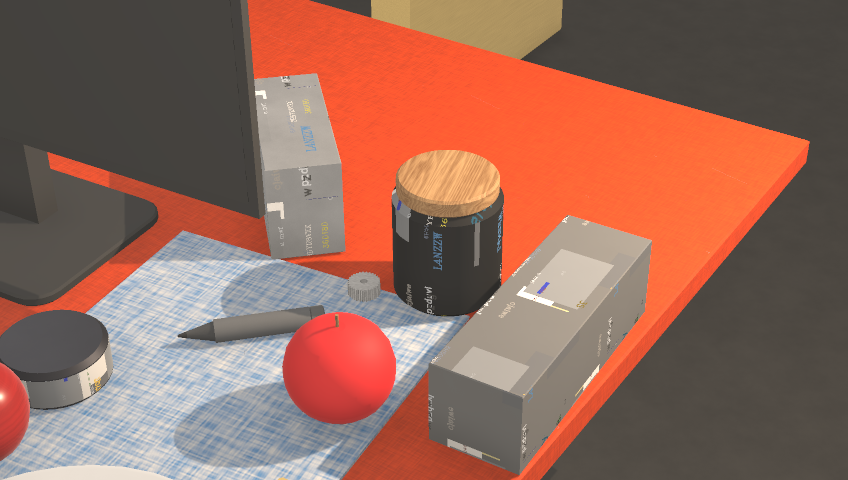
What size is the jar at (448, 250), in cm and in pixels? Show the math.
Real size ≈ 13.3 cm
Edges: (448, 150), (448, 316)
Size in pixels = 316 − 150 = 166 px
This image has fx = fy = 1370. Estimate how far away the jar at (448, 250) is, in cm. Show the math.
Distance = focal length × real size / size in pixels = 1370 × 13.3 / 166 = 109.8 cm
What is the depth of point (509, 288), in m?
1.024
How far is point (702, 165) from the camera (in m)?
1.309
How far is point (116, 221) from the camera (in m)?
1.216
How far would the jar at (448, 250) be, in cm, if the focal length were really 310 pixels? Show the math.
Distance = focal length × real size / size in pixels = 310 × 13.3 / 166 = 24.8 cm
